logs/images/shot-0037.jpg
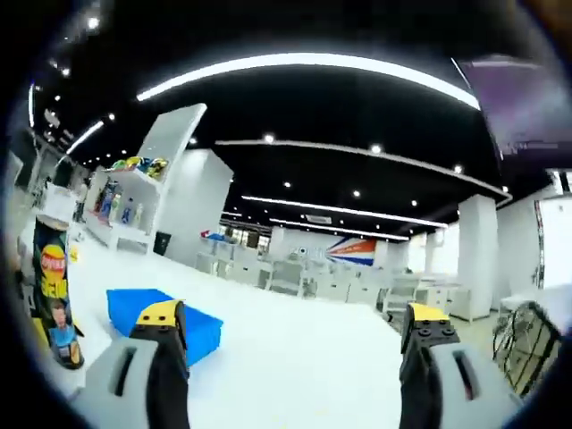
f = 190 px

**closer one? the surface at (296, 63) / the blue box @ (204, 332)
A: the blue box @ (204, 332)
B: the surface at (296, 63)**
A

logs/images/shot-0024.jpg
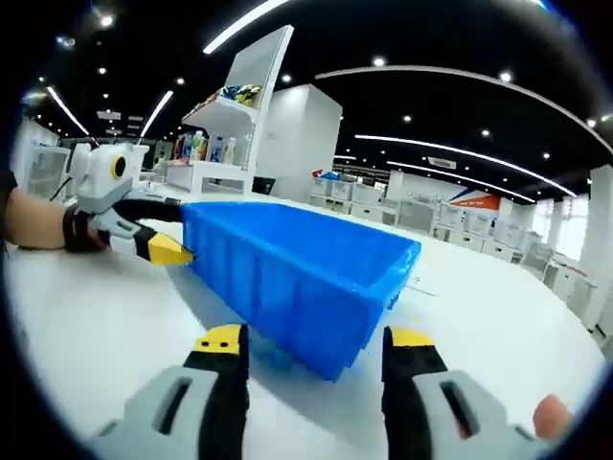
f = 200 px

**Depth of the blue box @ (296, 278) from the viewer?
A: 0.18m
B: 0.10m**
B

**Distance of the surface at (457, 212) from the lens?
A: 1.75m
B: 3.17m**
A

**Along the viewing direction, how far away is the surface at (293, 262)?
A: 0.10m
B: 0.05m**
A

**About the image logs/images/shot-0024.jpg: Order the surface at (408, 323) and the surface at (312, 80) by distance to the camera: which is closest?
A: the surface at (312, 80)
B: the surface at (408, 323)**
B

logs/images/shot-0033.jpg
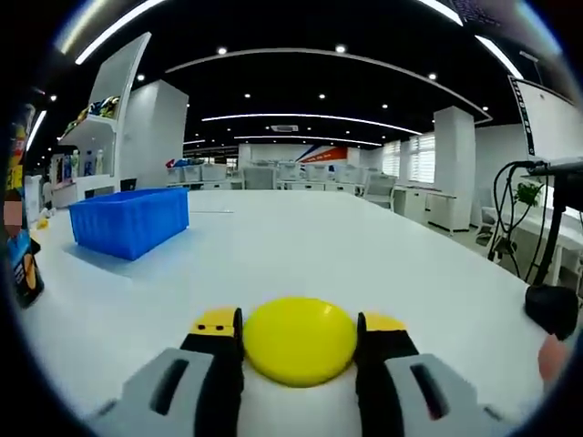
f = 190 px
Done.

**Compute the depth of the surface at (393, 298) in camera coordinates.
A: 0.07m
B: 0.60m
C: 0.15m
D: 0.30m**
C

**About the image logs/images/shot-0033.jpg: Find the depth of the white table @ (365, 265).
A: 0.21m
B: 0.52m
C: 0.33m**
A

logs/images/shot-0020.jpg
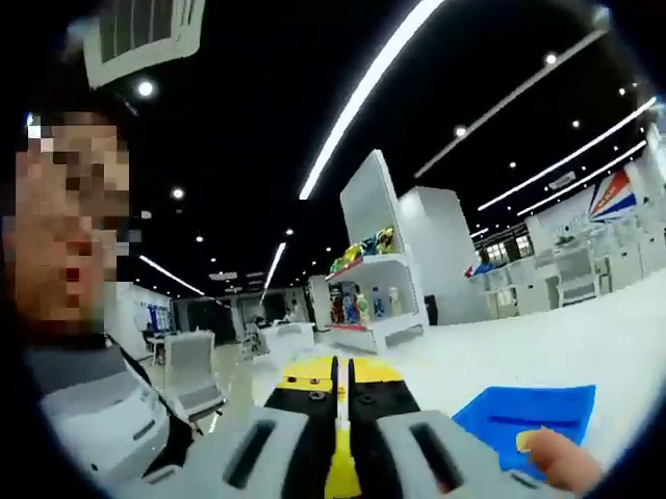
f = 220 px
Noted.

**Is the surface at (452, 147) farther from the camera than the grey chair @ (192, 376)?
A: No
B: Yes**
B

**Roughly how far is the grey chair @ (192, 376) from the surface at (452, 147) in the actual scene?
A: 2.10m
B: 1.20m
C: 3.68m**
C

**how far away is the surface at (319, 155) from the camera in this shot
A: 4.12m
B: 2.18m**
B

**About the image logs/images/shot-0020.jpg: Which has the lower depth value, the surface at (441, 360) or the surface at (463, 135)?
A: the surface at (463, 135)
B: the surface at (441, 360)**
B

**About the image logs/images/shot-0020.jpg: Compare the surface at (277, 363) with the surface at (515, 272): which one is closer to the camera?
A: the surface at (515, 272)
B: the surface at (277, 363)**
B

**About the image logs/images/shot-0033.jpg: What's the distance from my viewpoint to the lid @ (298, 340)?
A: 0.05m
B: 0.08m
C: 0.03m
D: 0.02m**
B

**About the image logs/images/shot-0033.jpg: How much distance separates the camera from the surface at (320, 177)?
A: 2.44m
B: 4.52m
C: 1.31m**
A

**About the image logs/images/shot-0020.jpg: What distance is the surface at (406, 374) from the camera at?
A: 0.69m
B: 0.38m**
A

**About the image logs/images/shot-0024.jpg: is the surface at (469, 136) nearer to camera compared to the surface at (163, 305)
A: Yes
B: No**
B

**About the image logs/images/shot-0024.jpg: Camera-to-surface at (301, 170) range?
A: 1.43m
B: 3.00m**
B

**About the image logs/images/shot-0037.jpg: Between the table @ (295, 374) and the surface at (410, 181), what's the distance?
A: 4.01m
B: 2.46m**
A

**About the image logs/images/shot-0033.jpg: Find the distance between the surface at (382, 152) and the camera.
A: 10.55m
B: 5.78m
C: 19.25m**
B

